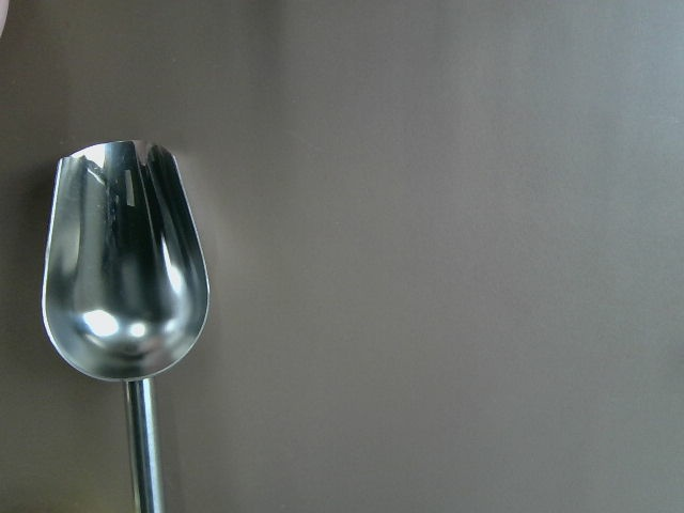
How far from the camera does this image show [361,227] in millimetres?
347

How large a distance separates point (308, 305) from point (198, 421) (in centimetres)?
11.6

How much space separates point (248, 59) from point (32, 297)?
214mm

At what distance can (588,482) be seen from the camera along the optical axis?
0.398m

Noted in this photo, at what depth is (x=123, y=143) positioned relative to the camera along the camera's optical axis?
1.041 feet

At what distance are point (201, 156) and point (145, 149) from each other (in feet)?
0.113

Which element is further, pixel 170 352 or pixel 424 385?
pixel 424 385

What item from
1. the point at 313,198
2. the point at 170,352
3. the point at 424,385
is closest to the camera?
the point at 170,352

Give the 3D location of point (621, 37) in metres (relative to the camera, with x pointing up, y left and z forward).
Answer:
(0.153, -0.196, 0.347)

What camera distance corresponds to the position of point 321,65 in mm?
328

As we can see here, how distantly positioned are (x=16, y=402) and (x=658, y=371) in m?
0.477

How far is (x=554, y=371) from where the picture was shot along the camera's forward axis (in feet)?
1.246

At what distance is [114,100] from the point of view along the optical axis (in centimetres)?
31.8

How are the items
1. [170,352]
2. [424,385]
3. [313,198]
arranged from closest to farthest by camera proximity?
[170,352] → [313,198] → [424,385]

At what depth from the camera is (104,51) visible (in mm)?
313

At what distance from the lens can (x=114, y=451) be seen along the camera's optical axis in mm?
352

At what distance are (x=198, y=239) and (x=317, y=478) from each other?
0.663 ft

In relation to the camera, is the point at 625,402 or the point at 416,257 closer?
the point at 416,257

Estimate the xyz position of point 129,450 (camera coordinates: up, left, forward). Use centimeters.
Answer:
(-12.0, 13.1, 30.3)

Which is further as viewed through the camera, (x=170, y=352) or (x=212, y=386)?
(x=212, y=386)

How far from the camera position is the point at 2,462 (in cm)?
34.5

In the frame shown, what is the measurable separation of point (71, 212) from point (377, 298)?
0.207 metres

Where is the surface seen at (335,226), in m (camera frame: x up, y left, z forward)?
(0.020, 0.006, 0.345)
